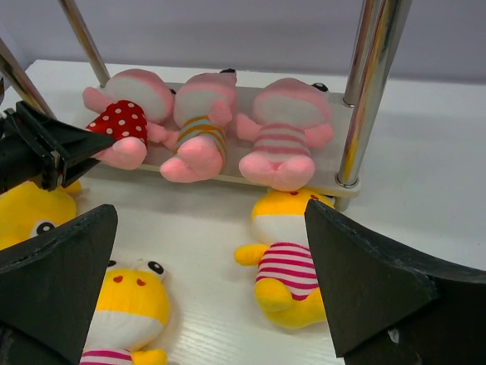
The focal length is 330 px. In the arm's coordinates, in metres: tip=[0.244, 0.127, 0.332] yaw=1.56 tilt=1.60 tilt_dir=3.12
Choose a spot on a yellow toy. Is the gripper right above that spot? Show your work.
Yellow toy: pixel (287, 287)
Where the gripper would land: (259, 361)
Gap right in the picture ≈ 0.040 m
Gap up in the picture ≈ 0.058 m
Picture right, in the arm's axes = (cos(yaw), sin(yaw)) = (cos(1.56), sin(1.56)) = (0.011, 1.000)
Picture up, in the arm's axes = (-sin(yaw), cos(yaw)) = (-1.000, 0.011)
Move = gap right × picture right + gap up × picture up = 0.040 × (0.011, 1.000) + 0.058 × (-1.000, 0.011) = (-0.058, 0.041) m
Target = tip + move = (0.244, 0.127) + (-0.058, 0.041) = (0.186, 0.168) m
Distance to move = √((-0.058)² + 0.041²) = 0.071 m
Lined up (within 0.02 m)? 0.071 ≥ 0.02, so no
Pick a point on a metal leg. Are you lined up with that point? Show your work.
Metal leg: pixel (0, 57)
Where the gripper would land: (259, 361)
Gap right in the picture ≈ -0.287 m
Gap up in the picture ≈ 0.301 m
Picture right, in the arm's axes = (cos(yaw), sin(yaw)) = (cos(1.56), sin(1.56)) = (0.011, 1.000)
Picture up, in the arm's axes = (-sin(yaw), cos(yaw)) = (-1.000, 0.011)
Move = gap right × picture right + gap up × picture up = -0.287 × (0.011, 1.000) + 0.301 × (-1.000, 0.011) = (-0.304, -0.284) m
Target = tip + move = (0.244, 0.127) + (-0.304, -0.284) = (-0.060, -0.157) m
Distance to move = √((-0.304)² + (-0.284)²) = 0.416 m
Lined up (within 0.02 m)? 0.416 ≥ 0.02, so no
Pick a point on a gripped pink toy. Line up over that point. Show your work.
Gripped pink toy: pixel (135, 102)
Where the gripper would land: (259, 361)
Gap right in the picture ≈ -0.147 m
Gap up in the picture ≈ 0.314 m
Picture right, in the arm's axes = (cos(yaw), sin(yaw)) = (cos(1.56), sin(1.56)) = (0.011, 1.000)
Picture up, in the arm's axes = (-sin(yaw), cos(yaw)) = (-1.000, 0.011)
Move = gap right × picture right + gap up × picture up = -0.147 × (0.011, 1.000) + 0.314 × (-1.000, 0.011) = (-0.316, -0.144) m
Target = tip + move = (0.244, 0.127) + (-0.316, -0.144) = (-0.072, -0.017) m
Distance to move = √((-0.316)² + (-0.144)²) = 0.347 m
Lined up to begin with (within 0.02 m)? 0.347 ≥ 0.02, so no
